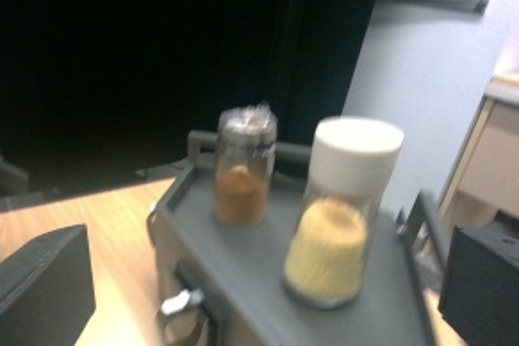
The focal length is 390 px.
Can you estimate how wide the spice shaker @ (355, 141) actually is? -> About 5.5 cm
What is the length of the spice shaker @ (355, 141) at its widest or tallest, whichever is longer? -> About 15.1 cm
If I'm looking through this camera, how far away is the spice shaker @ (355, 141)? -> About 26.9 cm
